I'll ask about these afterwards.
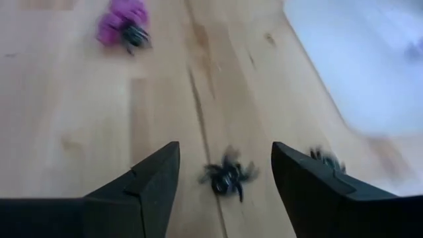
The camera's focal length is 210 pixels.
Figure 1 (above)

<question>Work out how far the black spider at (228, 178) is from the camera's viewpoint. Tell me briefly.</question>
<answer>Roughly 12.5 centimetres.</answer>
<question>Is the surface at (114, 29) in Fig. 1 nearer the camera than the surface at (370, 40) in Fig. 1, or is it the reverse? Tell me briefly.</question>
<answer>It looks like the surface at (114, 29) in Fig. 1 is nearer.</answer>
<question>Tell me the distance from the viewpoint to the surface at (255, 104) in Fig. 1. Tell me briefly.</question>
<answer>I'd estimate 15.9 centimetres.</answer>
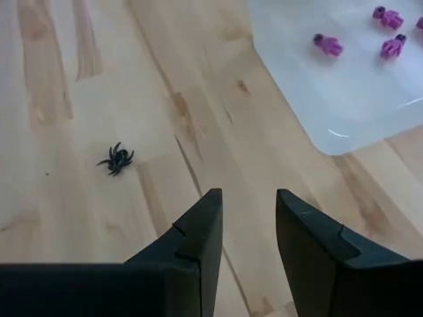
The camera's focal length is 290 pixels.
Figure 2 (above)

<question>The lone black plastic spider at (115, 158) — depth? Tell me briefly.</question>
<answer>The lone black plastic spider at (115, 158) sits about 26.8 centimetres away.</answer>
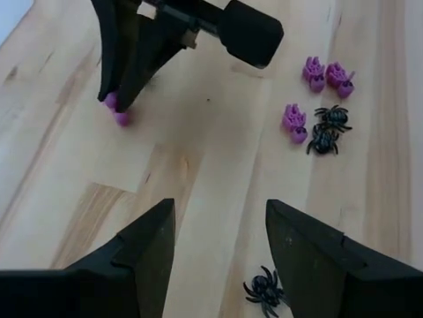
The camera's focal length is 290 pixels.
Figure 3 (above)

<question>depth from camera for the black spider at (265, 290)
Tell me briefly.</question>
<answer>Somewhere near 20.0 centimetres.</answer>
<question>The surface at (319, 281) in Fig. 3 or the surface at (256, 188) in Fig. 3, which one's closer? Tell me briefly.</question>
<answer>The surface at (319, 281) in Fig. 3 is in front.</answer>
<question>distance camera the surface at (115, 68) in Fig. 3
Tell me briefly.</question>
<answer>About 20.7 centimetres.</answer>
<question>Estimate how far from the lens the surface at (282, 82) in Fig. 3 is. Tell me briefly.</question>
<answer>Close to 27.4 centimetres.</answer>
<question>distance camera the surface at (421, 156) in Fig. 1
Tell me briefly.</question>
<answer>The surface at (421, 156) in Fig. 1 sits about 15.8 centimetres away.</answer>
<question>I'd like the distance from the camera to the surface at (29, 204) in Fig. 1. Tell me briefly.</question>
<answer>Roughly 3.4 centimetres.</answer>
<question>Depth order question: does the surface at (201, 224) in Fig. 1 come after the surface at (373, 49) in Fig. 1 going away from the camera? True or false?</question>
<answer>false</answer>
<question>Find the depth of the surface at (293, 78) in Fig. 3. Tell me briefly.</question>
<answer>27.6 centimetres or so.</answer>
